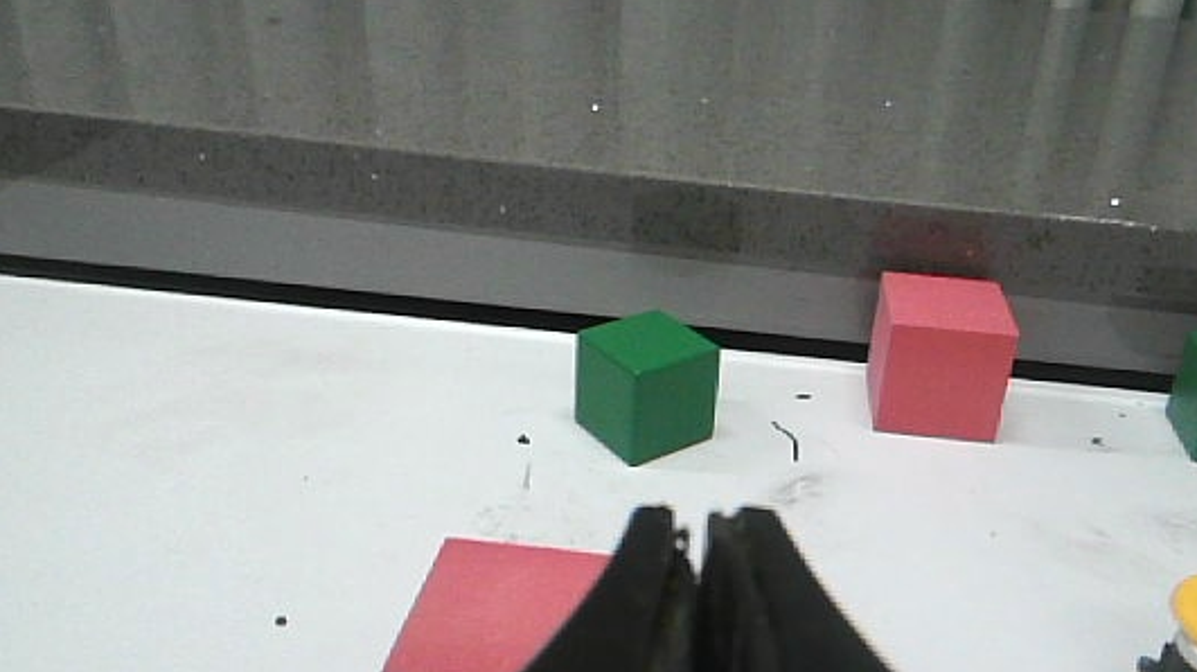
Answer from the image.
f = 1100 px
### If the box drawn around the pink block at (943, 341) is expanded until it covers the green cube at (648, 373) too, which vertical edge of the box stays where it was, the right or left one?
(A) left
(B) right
(B) right

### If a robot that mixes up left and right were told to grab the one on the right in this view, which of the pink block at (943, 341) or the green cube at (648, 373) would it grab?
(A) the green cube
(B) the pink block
(A) the green cube

